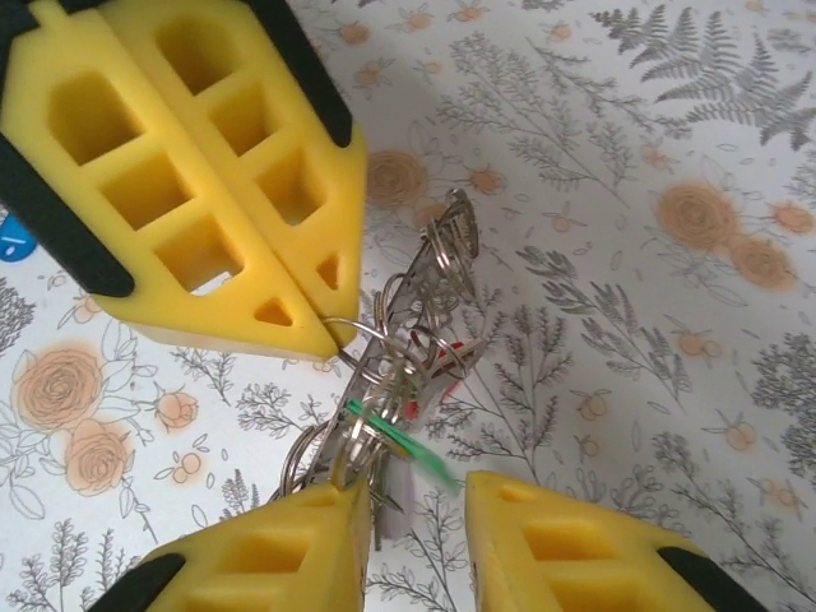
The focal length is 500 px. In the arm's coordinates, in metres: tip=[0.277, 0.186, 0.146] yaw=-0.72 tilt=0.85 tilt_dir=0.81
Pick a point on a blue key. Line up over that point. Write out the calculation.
Blue key: pixel (18, 242)
Going straight down, the gripper lands at: (404, 511)
Offset right in the picture ≈ -0.200 m
Offset up in the picture ≈ 0.132 m
Picture right, in the arm's axes = (cos(yaw), sin(yaw)) = (cos(-0.72), sin(-0.72)) = (0.752, -0.659)
Picture up, in the arm's axes = (-sin(yaw), cos(yaw)) = (0.659, 0.752)
Move = offset right · picture right + offset up · picture up = -0.200 · (0.752, -0.659) + 0.132 · (0.659, 0.752) = (-0.063, 0.231) m
Goal = tip + move = (0.277, 0.186) + (-0.063, 0.231) = (0.214, 0.417) m
Distance to move = √((-0.063)² + 0.231²) = 0.239 m
Lined up before the move (within 0.02 m)? 0.239 ≥ 0.02, so no
